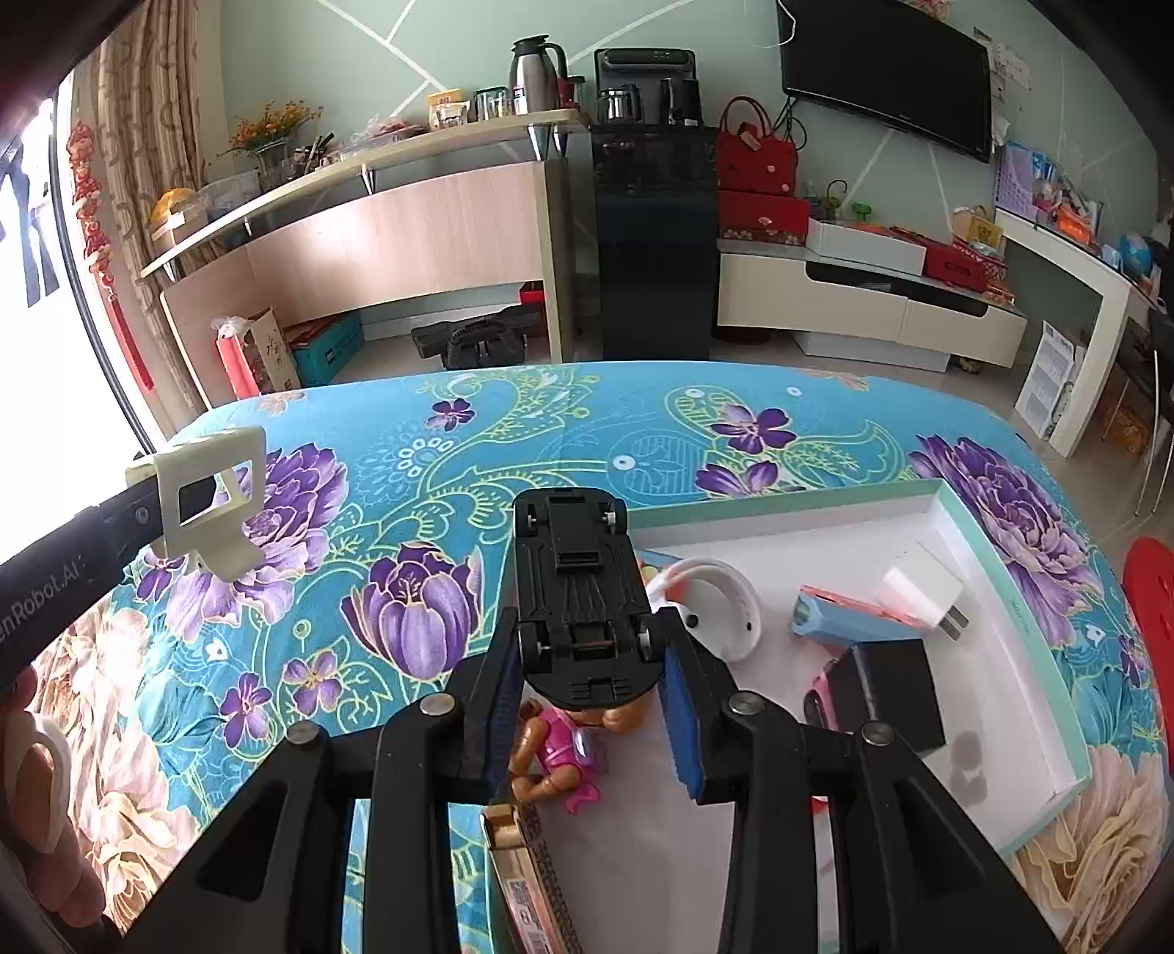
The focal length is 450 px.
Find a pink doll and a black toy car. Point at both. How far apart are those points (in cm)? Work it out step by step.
Pink doll: at (558, 749), depth ~ 15.8 cm
Black toy car: at (577, 580), depth ~ 11.7 cm
Gap across the image ~ 7.7 cm
Depth gap = 15.8 - 11.7 = 4.1 cm
Total distance = sqrt(gap across the image**2 + depth gap**2) = sqrt(7.7**2 + 4.1**2) = 8.7 cm
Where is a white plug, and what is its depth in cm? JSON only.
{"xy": [921, 584], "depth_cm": 18.7}
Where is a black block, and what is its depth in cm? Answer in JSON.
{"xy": [892, 694], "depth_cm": 13.2}
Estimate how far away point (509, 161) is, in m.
1.174
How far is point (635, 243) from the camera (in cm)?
104.5
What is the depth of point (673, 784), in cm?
16.3
